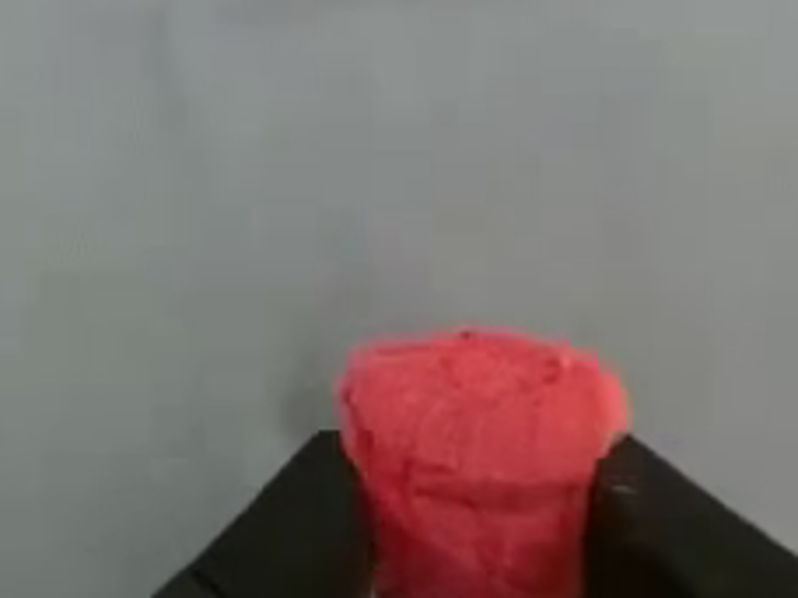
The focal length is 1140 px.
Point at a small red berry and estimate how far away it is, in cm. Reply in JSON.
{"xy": [477, 424], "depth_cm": 9.0}
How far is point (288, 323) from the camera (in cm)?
11.3
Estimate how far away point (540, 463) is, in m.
0.088
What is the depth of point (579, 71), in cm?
11.9
